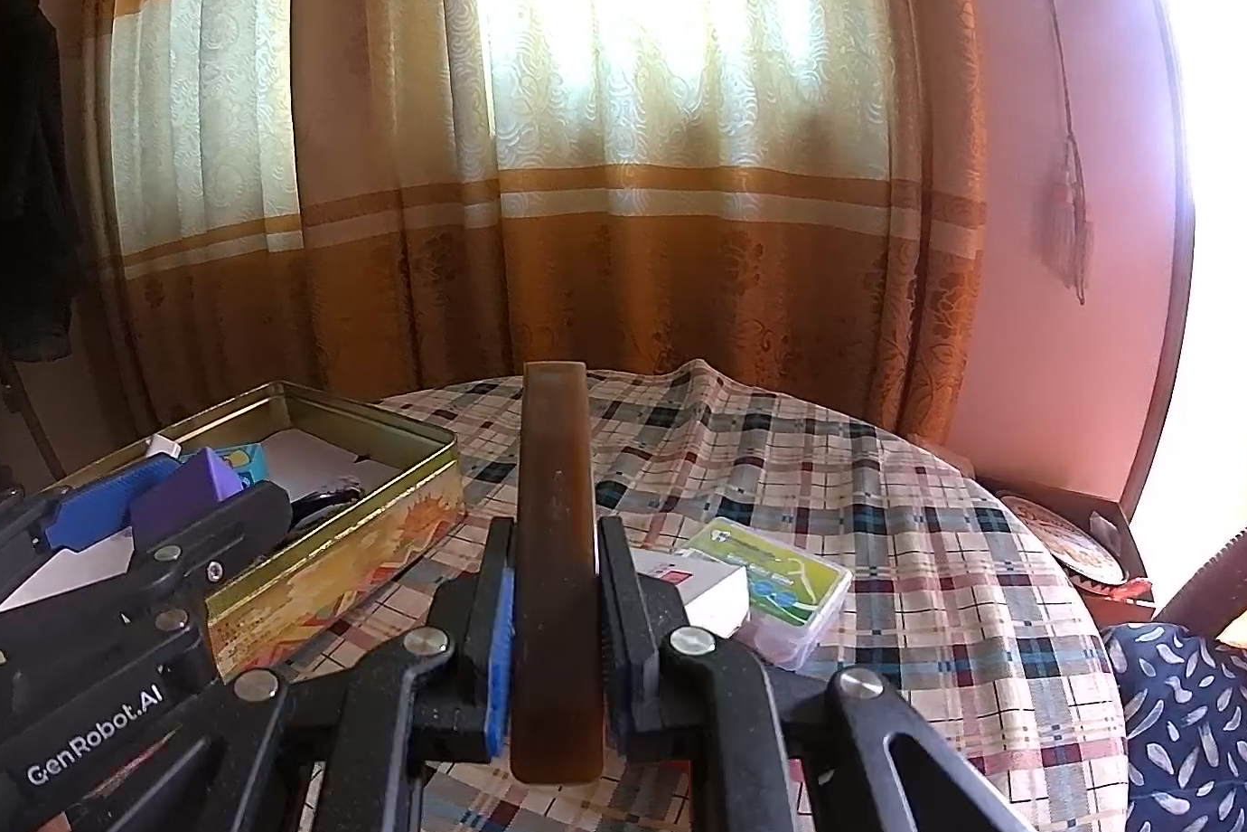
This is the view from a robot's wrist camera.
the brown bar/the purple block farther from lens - The purple block.
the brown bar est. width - 0.016m.
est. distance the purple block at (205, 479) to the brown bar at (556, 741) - 0.125m.
